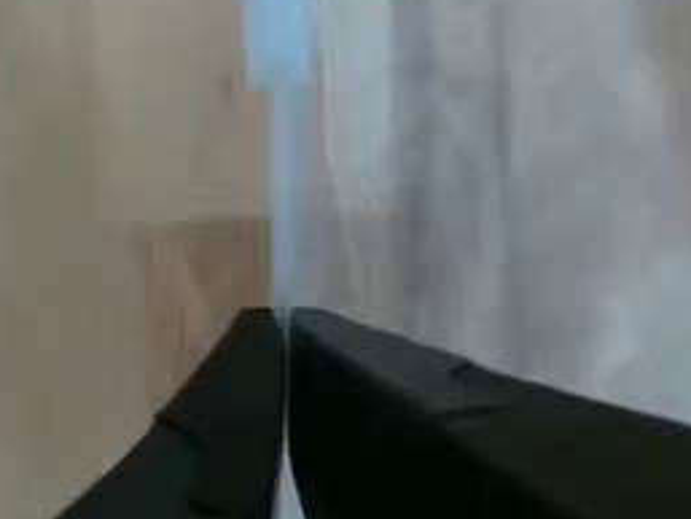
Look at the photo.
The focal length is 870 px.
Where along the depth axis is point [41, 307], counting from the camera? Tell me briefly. Point [41, 307] has a depth from the camera of 121 mm.
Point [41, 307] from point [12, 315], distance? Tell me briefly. The vector from point [41, 307] to point [12, 315] has a length of 4 mm.
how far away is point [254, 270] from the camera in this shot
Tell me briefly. Point [254, 270] has a depth from the camera of 130 mm.
